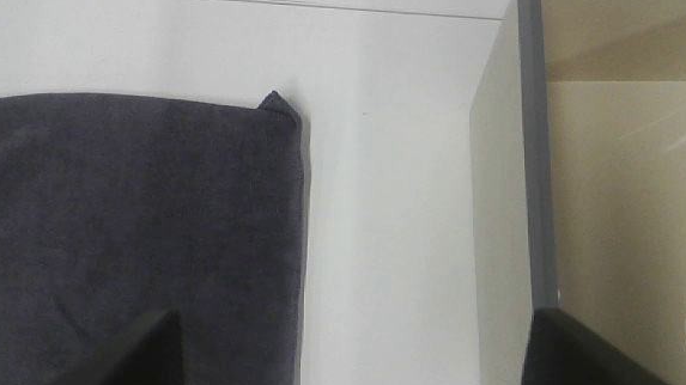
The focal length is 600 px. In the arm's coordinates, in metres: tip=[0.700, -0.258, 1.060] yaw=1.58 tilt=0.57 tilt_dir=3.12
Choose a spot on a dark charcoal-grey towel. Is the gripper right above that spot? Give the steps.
Dark charcoal-grey towel: at (120, 206)
Going straight down, the gripper lands at: (335, 330)
Gap right in the picture ≈ -0.142 m
Gap up in the picture ≈ 0.080 m
Picture right, in the arm's axes = (cos(yaw), sin(yaw)) = (cos(1.58), sin(1.58)) = (-0.009, 1.000)
Picture up, in the arm's axes = (-sin(yaw), cos(yaw)) = (-1.000, -0.009)
Move = gap right × picture right + gap up × picture up = -0.142 × (-0.009, 1.000) + 0.080 × (-1.000, -0.009) = (-0.079, -0.143) m
Goal = tip + move = (0.700, -0.258) + (-0.079, -0.143) = (0.621, -0.401) m
Distance to move = √((-0.079)² + (-0.143)²) = 0.163 m
Lined up (within 0.02 m)? 0.163 ≥ 0.02, so no
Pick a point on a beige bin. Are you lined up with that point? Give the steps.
Beige bin: at (607, 224)
Going straight down, the gripper lands at: (335, 330)
Gap right in the picture ≈ 0.175 m
Gap up in the picture ≈ 0.067 m
Picture right, in the arm's axes = (cos(yaw), sin(yaw)) = (cos(1.58), sin(1.58)) = (-0.009, 1.000)
Picture up, in the arm's axes = (-sin(yaw), cos(yaw)) = (-1.000, -0.009)
Move = gap right × picture right + gap up × picture up = 0.175 × (-0.009, 1.000) + 0.067 × (-1.000, -0.009) = (-0.069, 0.174) m
Goal = tip + move = (0.700, -0.258) + (-0.069, 0.174) = (0.631, -0.084) m
Distance to move = √((-0.069)² + 0.174²) = 0.187 m
Lined up (within 0.02 m)? 0.187 ≥ 0.02, so no
